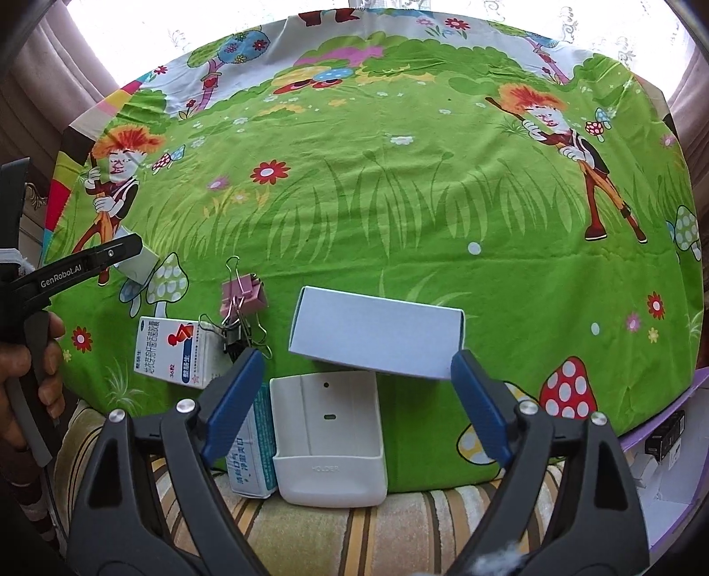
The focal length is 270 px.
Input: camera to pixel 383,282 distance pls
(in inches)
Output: 7.1
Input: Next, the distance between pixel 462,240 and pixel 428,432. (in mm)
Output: 132
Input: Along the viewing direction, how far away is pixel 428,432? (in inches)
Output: 5.6
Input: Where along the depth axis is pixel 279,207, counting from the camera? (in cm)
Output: 21.4
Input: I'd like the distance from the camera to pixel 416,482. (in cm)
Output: 12.9
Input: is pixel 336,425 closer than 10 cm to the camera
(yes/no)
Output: No
